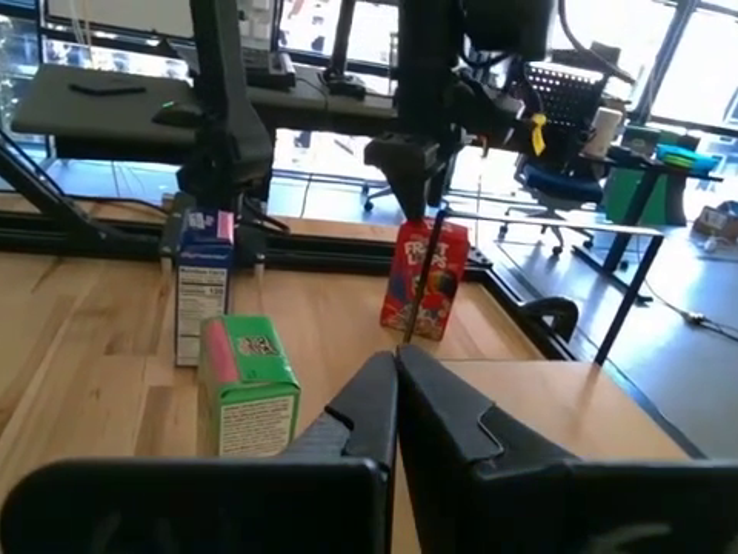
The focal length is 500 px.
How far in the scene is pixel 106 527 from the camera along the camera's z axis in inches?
1.42

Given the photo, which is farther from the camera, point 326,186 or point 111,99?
point 326,186

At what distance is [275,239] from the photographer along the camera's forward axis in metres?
0.66

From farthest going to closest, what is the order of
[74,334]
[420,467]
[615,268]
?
[615,268], [74,334], [420,467]

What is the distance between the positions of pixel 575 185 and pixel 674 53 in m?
1.55

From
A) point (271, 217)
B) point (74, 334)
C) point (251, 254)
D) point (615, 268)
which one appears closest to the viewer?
point (74, 334)

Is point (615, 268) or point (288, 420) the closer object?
point (288, 420)

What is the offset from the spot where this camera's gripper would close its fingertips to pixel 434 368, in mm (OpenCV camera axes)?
(6, -2, -19)

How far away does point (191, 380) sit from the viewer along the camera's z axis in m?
0.41

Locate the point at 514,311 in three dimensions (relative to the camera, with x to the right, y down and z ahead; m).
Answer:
(0.180, 0.043, 0.626)

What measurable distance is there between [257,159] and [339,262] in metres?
0.17

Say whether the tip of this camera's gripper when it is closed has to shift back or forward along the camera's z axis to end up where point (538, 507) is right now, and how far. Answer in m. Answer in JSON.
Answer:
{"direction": "back", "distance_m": 0.067}

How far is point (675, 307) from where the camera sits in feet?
10.10

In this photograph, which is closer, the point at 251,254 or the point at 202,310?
the point at 202,310

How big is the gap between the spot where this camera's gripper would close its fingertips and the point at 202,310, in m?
0.32

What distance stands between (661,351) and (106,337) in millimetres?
2710

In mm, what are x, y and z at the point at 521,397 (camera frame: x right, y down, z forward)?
(125, 99, 412)

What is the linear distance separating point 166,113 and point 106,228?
422mm

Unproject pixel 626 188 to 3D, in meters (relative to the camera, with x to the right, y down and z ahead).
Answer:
(1.754, -0.604, 3.456)

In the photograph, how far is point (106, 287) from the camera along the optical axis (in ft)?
1.69

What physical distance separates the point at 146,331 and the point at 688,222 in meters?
5.28

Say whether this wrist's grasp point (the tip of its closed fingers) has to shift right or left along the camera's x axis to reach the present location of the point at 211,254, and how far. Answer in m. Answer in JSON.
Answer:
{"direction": "left", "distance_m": 0.128}

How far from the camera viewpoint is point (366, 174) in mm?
3637

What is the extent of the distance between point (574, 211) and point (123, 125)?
3.52m

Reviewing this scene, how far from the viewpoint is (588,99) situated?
2.32m

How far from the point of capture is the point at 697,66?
4.12 m

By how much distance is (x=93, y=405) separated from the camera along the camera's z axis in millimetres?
369
